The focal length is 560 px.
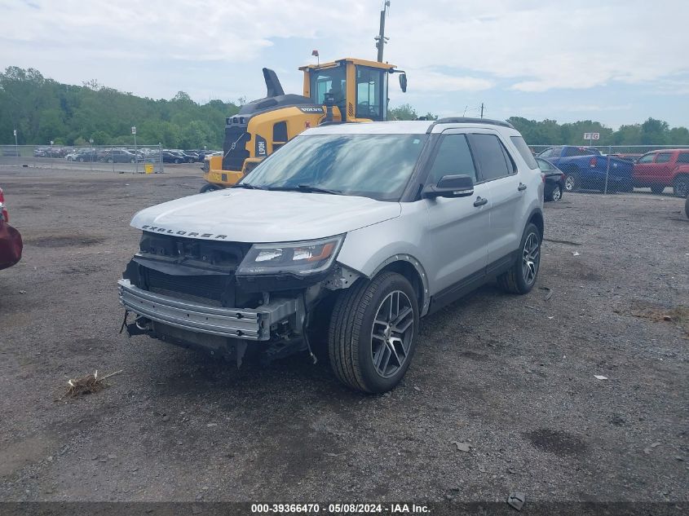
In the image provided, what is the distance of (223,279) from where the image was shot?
3494 millimetres

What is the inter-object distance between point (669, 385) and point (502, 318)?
69.9 inches

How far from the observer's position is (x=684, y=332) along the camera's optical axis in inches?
210

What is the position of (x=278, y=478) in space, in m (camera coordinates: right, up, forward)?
(-0.35, -1.18, 3.02)

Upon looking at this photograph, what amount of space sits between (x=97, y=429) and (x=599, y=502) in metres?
2.91

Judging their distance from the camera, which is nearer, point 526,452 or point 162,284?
point 526,452

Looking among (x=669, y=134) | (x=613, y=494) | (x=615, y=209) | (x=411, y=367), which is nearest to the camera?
(x=613, y=494)

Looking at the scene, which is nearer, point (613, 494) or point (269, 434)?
point (613, 494)

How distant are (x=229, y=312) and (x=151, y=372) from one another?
1.42 m

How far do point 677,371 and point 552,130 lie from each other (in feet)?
177

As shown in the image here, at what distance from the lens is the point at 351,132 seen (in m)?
5.12

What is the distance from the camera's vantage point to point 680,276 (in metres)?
7.44

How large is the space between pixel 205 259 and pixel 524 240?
3.87 meters

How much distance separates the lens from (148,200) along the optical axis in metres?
16.7

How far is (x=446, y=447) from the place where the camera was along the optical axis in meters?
3.32

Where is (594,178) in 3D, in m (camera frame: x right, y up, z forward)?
(8.67, 2.78, 19.58)

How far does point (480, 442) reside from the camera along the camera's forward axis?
11.1 feet

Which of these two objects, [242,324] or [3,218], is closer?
[242,324]

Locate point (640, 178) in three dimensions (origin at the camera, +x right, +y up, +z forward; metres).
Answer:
(10.04, 2.68, 19.12)

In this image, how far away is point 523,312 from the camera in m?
5.93

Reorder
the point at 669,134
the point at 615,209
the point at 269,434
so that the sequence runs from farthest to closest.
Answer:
the point at 669,134 > the point at 615,209 > the point at 269,434

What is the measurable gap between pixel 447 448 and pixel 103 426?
214 centimetres

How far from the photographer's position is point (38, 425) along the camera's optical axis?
140 inches
